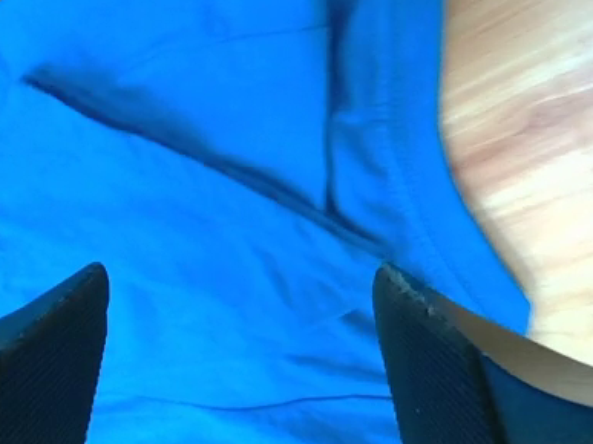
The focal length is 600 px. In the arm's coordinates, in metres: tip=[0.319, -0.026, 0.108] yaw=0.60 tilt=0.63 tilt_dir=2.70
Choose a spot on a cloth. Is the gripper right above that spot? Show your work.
Cloth: at (193, 107)
Spot straight below the gripper: (315, 194)
Gap right in the image ≈ -0.049 m
Gap up in the image ≈ 0.029 m
Image right, in the arm's axes = (cos(yaw), sin(yaw)) = (cos(0.60), sin(0.60)) = (0.825, 0.565)
Image up, in the arm's axes = (-sin(yaw), cos(yaw)) = (-0.565, 0.825)
Move = gap right × image right + gap up × image up = -0.049 × (0.825, 0.565) + 0.029 × (-0.565, 0.825) = (-0.057, -0.004) m
Goal = tip + move = (0.319, -0.026) + (-0.057, -0.004) = (0.262, -0.030) m
Length of the move = √((-0.057)² + (-0.004)²) = 0.057 m
Lined up (within 0.02 m)? 0.057 ≥ 0.02, so no
